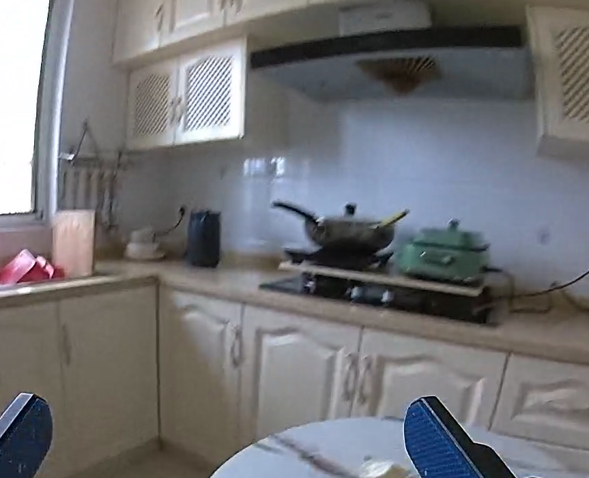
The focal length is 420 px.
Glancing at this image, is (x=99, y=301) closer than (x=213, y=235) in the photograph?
Yes

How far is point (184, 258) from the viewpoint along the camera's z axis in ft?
6.27

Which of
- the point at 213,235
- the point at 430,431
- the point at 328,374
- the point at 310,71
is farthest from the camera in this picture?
the point at 213,235

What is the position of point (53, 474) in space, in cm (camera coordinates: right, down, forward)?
(-78.1, 78.4, 107.4)

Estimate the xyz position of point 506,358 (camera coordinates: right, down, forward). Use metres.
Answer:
(0.523, 0.271, 0.905)

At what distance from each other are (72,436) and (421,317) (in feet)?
3.80

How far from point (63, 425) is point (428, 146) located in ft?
5.33

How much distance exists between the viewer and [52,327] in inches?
43.03

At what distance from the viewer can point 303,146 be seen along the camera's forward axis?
1.80 metres

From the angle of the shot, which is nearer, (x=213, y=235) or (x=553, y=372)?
(x=553, y=372)

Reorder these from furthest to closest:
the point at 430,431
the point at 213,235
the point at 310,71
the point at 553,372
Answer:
the point at 213,235 > the point at 310,71 > the point at 553,372 > the point at 430,431

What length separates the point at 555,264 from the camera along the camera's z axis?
129.0 centimetres

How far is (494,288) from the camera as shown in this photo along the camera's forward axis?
1.36 m

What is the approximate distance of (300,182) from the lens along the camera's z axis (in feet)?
5.95

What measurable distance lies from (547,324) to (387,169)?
33.24 inches

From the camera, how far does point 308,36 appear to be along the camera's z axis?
4.974 feet

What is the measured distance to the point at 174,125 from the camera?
5.817 ft

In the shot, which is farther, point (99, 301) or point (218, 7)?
point (218, 7)

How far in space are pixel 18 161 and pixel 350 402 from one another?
168.5 centimetres

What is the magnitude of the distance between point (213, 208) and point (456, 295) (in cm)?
125.7

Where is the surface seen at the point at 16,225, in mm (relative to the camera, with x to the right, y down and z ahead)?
(-1157, -81, 1498)

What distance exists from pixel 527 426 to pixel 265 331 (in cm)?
80.7

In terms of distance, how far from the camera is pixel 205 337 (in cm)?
136.8
